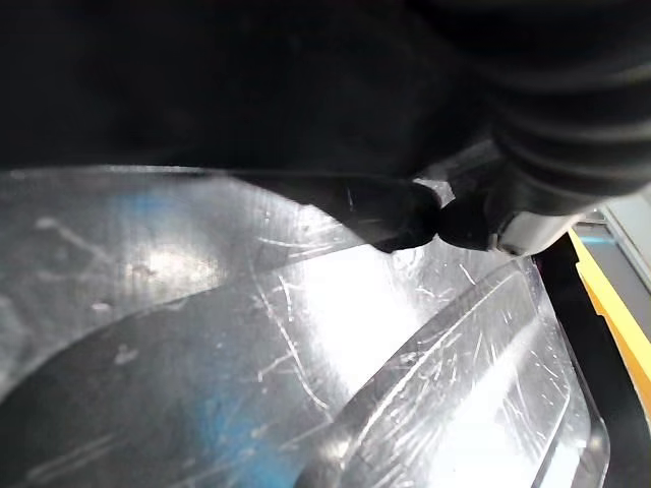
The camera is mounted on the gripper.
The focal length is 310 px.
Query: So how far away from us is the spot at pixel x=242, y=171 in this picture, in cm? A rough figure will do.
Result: Approximately 7 centimeters.
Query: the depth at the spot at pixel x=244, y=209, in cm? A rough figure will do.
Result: About 7 centimeters.
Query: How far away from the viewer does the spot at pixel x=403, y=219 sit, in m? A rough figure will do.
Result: 0.10 meters or so.
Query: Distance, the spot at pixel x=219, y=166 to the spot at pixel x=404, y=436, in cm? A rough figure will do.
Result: It comes to 8 centimeters.
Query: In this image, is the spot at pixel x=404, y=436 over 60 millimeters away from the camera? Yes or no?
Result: yes
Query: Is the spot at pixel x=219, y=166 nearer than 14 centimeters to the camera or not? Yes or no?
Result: yes
